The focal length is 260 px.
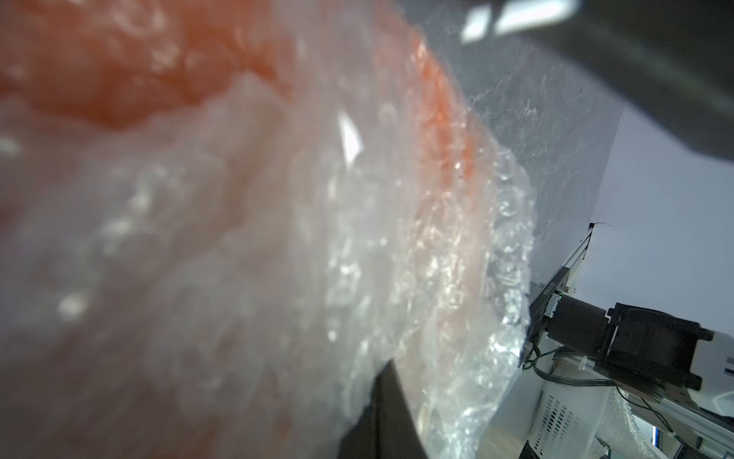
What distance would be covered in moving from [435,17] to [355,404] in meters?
0.115

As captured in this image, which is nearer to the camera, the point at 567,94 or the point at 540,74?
the point at 540,74

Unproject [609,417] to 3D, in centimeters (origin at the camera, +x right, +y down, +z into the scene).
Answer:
(51.3, 37.9, 54.2)

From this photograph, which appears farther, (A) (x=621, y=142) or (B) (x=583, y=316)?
(A) (x=621, y=142)

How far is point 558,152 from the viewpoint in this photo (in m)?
0.245

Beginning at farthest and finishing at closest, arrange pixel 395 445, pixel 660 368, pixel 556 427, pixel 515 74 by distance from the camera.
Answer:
1. pixel 556 427
2. pixel 660 368
3. pixel 515 74
4. pixel 395 445

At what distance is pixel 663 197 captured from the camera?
1.556 ft

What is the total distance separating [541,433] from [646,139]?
639 millimetres

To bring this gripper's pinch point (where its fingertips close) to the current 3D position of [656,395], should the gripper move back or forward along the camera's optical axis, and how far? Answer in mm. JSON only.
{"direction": "forward", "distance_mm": 184}

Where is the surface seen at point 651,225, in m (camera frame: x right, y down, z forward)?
(0.549, -0.001, 0.493)

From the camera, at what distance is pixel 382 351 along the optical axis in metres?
0.082

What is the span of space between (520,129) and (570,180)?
21.0cm

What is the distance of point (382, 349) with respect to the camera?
8.2cm

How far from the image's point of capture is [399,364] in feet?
0.295

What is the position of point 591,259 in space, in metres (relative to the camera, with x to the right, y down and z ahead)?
(0.501, 0.071, 0.573)

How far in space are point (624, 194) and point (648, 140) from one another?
0.311 feet

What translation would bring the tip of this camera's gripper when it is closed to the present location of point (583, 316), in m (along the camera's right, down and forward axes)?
(0.279, 0.059, 0.236)

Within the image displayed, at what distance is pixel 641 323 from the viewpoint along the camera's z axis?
29.0 cm

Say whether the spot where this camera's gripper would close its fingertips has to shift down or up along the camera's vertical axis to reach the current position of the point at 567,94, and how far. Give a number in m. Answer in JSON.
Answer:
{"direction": "up", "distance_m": 0.155}

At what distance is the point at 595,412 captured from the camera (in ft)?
1.737

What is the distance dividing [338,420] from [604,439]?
0.825 meters

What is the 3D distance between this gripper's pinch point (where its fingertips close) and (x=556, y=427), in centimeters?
76.1

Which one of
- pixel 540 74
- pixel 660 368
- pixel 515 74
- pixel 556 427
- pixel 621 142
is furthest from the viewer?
pixel 556 427

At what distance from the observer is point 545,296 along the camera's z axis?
1.153 ft

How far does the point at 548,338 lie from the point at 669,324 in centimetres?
13.4

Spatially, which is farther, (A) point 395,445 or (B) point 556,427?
(B) point 556,427

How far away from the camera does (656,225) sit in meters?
0.490
